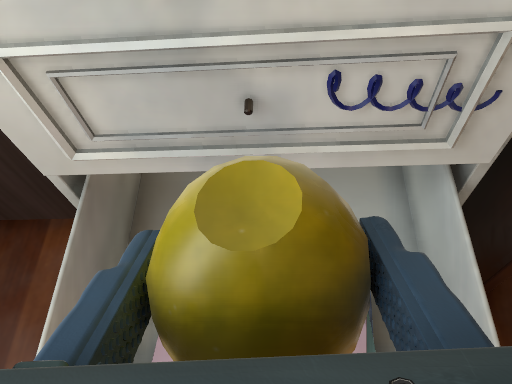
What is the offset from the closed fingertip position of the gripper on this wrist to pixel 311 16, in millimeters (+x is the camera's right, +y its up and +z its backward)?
(28, 118, -61)

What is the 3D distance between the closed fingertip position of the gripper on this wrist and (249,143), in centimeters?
16.9

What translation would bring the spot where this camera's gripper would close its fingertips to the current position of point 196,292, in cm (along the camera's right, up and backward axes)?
(-1.7, -0.4, 6.1)

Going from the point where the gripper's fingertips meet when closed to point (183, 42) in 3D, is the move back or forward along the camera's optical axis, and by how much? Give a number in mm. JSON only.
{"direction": "forward", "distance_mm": 71}

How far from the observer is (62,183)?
411 mm

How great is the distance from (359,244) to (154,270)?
0.061 metres

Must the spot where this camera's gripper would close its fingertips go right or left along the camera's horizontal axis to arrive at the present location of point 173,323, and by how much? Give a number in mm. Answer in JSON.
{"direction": "left", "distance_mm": 25}

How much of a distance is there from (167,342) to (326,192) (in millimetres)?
63

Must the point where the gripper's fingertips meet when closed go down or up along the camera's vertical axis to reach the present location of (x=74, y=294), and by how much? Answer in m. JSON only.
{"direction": "down", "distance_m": 0.077}

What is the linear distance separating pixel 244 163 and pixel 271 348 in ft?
0.162

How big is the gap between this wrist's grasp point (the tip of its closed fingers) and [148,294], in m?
0.052

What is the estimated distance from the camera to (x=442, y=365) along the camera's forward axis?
69 millimetres

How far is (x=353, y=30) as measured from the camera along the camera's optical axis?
0.740 ft

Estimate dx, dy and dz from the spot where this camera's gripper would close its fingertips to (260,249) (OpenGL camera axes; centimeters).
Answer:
(-0.1, 0.8, 6.6)

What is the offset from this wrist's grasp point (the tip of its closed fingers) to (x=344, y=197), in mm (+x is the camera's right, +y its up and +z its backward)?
(114, 14, -371)

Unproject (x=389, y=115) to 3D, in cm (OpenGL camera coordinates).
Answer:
(9.5, 5.5, -29.0)

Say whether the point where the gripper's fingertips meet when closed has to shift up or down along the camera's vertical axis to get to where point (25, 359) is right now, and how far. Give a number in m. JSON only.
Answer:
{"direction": "down", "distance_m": 0.185}

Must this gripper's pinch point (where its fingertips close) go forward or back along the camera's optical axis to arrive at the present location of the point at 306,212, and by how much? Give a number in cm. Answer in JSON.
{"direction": "back", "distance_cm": 6.0}

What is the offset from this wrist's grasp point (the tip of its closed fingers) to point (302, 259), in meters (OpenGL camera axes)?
(0.009, 0.005, 0.062)

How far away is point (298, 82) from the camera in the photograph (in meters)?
0.265
